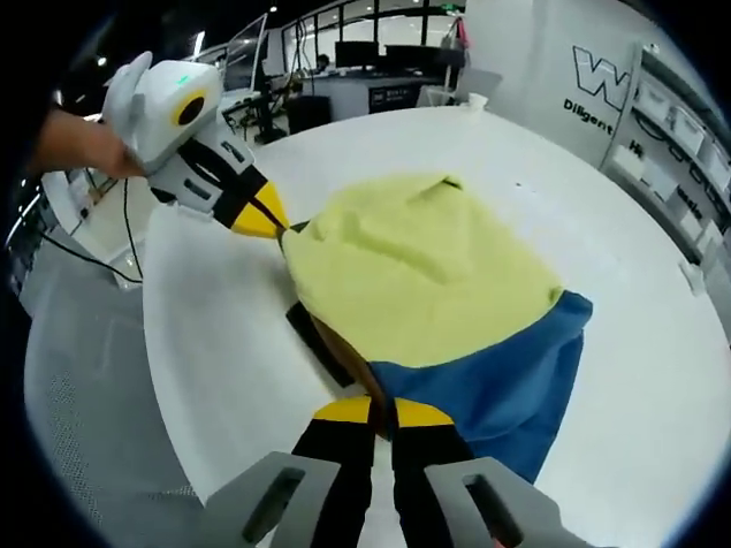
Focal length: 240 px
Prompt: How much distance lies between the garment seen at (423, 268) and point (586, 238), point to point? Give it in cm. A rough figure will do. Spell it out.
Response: Thirty-one centimetres

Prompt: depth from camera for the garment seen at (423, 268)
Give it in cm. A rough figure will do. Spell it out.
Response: Twenty-one centimetres

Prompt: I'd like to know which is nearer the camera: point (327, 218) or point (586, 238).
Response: Point (327, 218)

